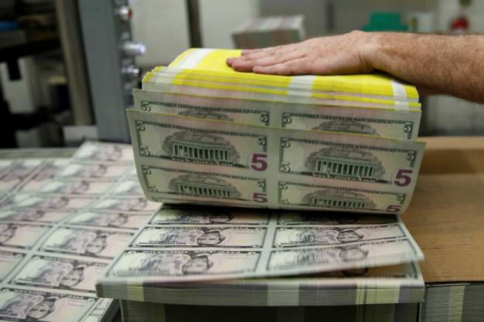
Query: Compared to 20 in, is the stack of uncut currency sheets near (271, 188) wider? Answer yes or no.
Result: no
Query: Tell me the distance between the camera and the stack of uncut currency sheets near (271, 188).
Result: 34.8 in
